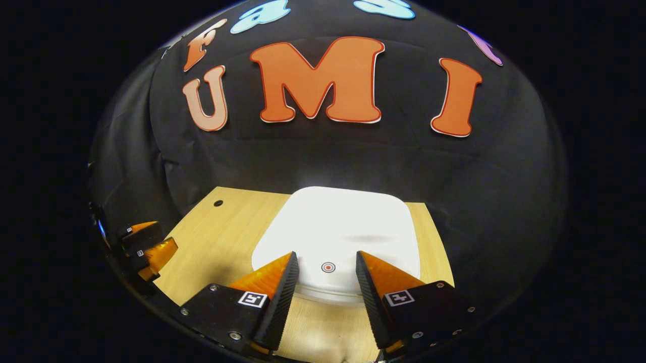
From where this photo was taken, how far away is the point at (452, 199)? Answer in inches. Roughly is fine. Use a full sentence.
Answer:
From where the picture was taken, the point at (452, 199) is about 20 in away.
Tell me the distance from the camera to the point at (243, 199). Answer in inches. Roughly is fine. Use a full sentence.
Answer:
The point at (243, 199) sits 27 in from the camera.
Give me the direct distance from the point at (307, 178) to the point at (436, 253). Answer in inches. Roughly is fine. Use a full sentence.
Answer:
Measured point to point, the point at (307, 178) and the point at (436, 253) are 22 in apart.
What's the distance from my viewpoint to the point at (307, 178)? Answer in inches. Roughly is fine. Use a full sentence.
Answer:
The scene depth at the point at (307, 178) is 23 in.
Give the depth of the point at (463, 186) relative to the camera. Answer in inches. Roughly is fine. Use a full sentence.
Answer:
From the lens, the point at (463, 186) is about 18 in away.
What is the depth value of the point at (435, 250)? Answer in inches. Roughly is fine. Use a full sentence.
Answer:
The estimated depth of the point at (435, 250) from the camera is 17 in.
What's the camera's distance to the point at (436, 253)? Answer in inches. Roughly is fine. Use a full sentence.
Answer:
From the lens, the point at (436, 253) is about 16 in away.
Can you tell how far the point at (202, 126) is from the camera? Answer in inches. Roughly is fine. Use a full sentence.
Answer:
The point at (202, 126) lies at roughly 19 in from the camera.
